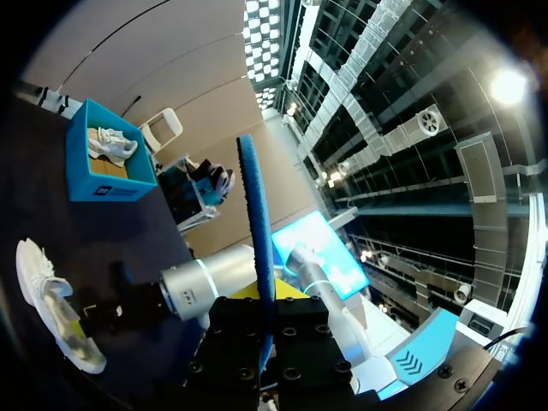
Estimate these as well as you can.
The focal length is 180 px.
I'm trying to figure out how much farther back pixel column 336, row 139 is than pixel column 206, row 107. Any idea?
around 9.4ft
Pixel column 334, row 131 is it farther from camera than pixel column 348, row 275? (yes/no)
yes
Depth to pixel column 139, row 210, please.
around 2.1ft
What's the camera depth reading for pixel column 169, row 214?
around 3.0ft
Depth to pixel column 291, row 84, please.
around 15.3ft
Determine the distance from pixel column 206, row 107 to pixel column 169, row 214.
around 6.1ft
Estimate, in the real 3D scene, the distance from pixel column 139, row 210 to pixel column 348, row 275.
around 5.6ft
